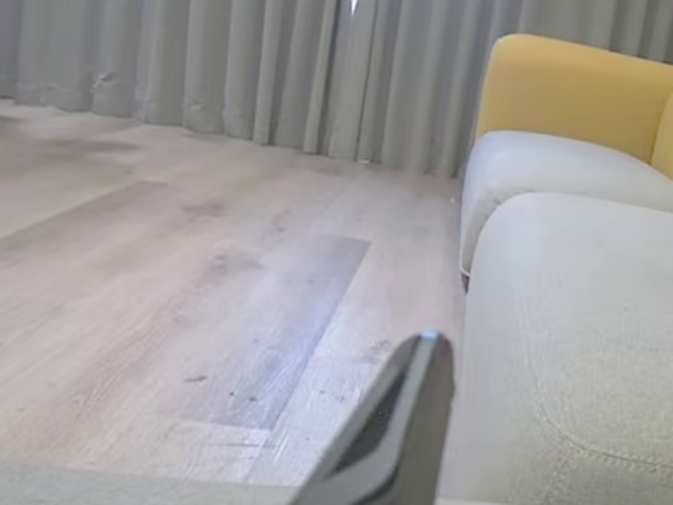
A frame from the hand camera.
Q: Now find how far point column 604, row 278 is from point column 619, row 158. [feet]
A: 4.6 ft
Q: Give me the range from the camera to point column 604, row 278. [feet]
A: 3.2 ft
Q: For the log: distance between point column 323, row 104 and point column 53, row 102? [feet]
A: 3.4 ft
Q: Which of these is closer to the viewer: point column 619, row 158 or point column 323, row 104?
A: Point column 619, row 158
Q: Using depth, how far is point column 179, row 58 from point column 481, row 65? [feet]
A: 4.0 ft
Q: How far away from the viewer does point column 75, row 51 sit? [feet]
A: 12.3 ft
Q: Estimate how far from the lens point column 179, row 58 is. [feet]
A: 12.2 ft
